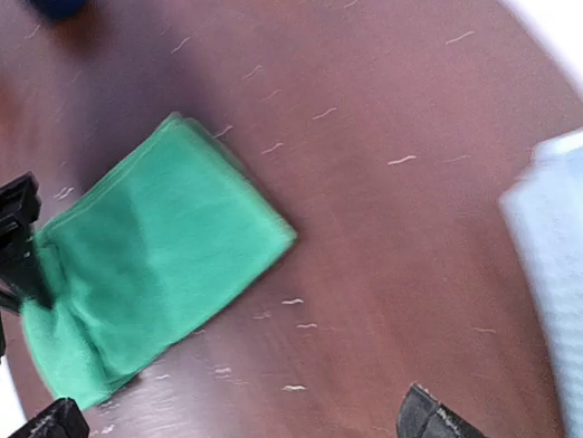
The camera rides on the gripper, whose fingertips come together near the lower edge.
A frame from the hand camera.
Looking at the image, is the green towel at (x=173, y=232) situated on the gripper's left or right?
left
Report the distance the green towel lies ahead of the fingertips along the gripper's heading. Measure in m. No need to be exact.
0.23 meters
